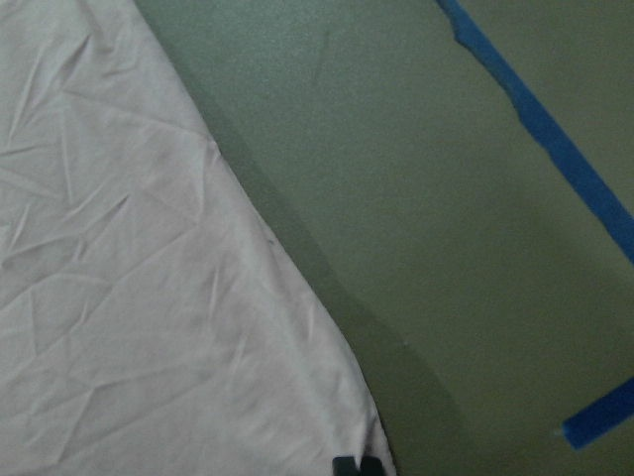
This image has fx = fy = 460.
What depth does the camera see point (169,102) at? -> 19.4 centimeters
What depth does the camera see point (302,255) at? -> 17.9 centimeters
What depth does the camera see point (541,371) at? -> 16.2 centimeters
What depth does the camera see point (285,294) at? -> 17.4 centimeters
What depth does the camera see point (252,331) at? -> 17.5 centimeters
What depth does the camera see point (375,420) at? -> 16.2 centimeters
